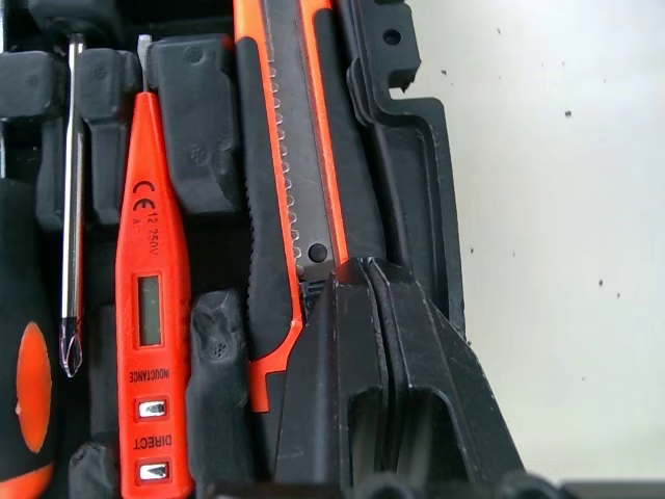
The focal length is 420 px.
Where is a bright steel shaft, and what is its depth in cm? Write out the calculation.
Pixel: (73, 231)
Opposite edges: (70, 376), (75, 34)
Apparent size = sqrt((75 - 70)**2 + (376 - 34)**2) = 342 px
Actual size ~ 9.5 cm
Depth = focal length * actual size / apparent size = 420 * 9.5 / 342 = 11.7 cm
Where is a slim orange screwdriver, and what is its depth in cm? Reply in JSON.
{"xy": [153, 295], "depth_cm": 10.3}
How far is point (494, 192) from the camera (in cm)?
13.1
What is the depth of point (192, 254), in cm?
11.5
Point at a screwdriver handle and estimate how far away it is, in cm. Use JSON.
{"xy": [28, 361], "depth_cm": 10.3}
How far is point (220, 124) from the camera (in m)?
0.110
